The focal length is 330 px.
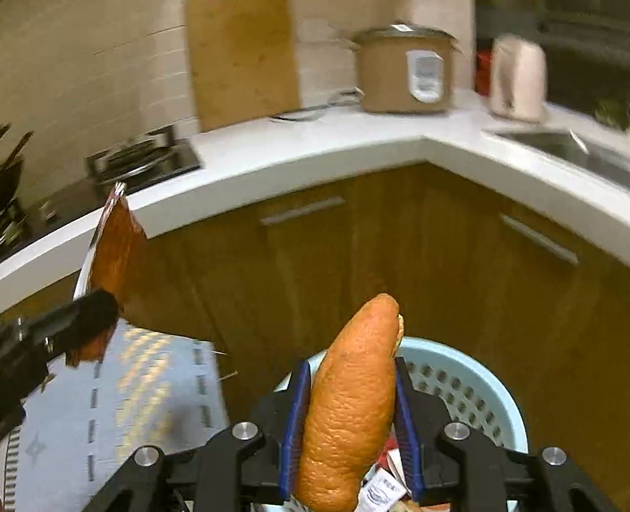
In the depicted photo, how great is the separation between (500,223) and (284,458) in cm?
50.7

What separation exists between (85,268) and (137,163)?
1.939 ft

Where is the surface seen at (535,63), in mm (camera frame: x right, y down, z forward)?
(537, -518, 592)

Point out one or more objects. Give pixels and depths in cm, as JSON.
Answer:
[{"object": "orange peel", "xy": [353, 408], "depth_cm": 8.9}, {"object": "light blue basket", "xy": [464, 381], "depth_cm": 32.8}]

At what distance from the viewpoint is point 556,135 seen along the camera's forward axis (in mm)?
596

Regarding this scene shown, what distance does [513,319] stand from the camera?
48.6cm

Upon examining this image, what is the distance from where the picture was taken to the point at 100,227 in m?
0.127

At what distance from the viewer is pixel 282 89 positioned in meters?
0.933

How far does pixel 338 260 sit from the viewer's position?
62.2cm

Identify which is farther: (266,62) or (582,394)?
(266,62)

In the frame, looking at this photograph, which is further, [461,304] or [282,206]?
[461,304]

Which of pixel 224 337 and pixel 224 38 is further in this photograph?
pixel 224 38

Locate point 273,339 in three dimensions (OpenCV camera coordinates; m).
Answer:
(-0.084, 0.165, 0.642)

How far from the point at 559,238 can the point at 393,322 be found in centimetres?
38.7

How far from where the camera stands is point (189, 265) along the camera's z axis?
0.496 m

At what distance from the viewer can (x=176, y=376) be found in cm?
29.2

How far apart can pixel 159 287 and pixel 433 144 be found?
20.38 inches

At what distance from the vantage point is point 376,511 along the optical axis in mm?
332
